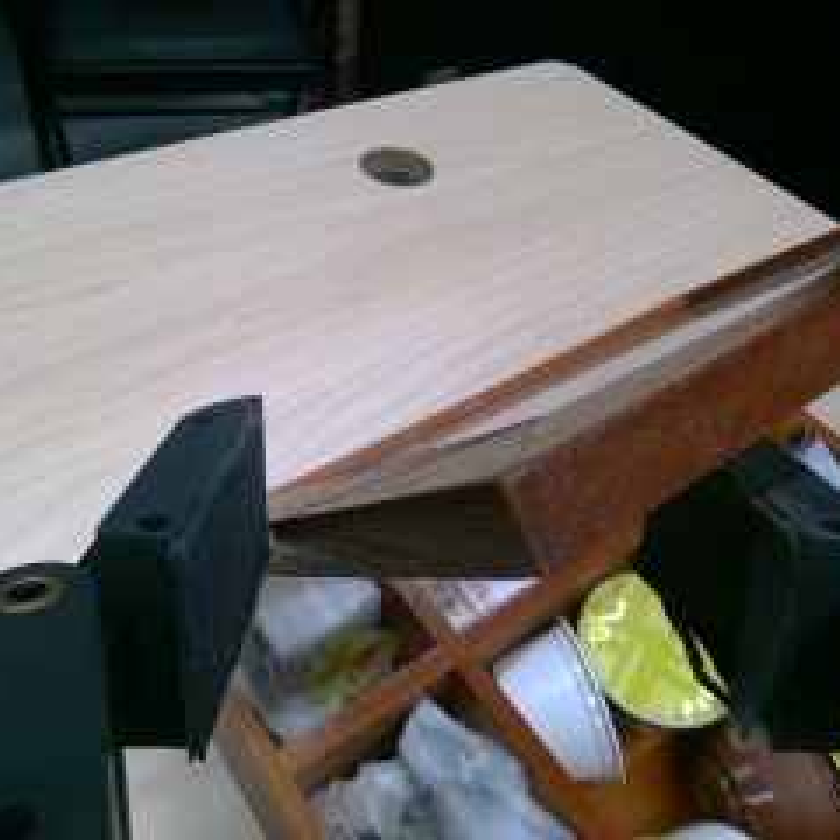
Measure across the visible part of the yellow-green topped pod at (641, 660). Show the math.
Real size ≈ 5.0 cm
Edges: (596, 585), (681, 726)
Size in pixels = √((681 − 596)² + (726 − 585)²) = 165 px
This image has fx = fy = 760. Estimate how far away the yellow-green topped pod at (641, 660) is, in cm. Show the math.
Depth = focal length × real size / size in pixels = 760 × 5.0 / 165 = 23.0 cm
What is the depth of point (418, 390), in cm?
36.6
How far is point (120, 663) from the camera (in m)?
0.068
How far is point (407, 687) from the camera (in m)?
0.215
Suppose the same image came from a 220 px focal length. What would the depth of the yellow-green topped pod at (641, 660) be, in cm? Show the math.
Depth = focal length × real size / size in pixels = 220 × 5.0 / 165 = 6.7 cm
